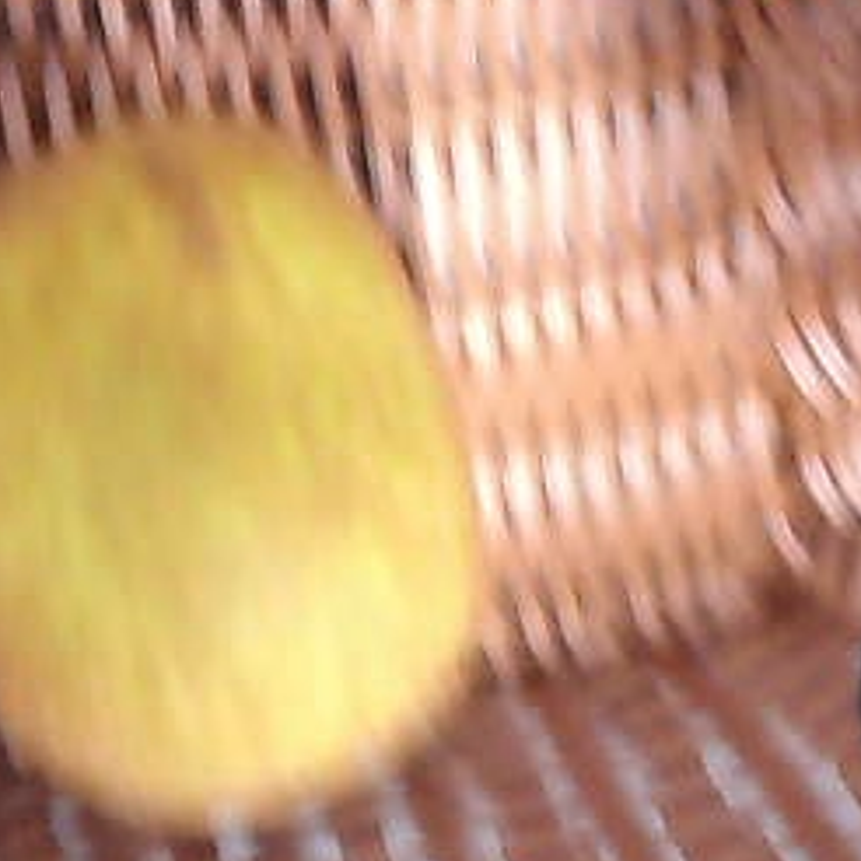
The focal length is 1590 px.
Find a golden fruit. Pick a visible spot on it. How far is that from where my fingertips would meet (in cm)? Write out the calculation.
Where the fingertips would meet: pixel (297, 670), depth ≈ 12.3 cm
Golden fruit: pixel (183, 470), depth ≈ 14.7 cm
Forward = object depth - fingertip depth = 14.7 - 12.3 = 2.4 cm
Right of the fingertips ≈ -1.0 cm
Down from the fingertips ≈ -1.3 cm
Total distance = √(forward² + right² + down²) = √(2.4² + (-1.0)² + (-1.3)²) = 2.9 cm
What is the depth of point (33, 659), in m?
0.151
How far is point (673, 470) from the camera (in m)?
0.200
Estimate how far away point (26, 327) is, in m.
0.145
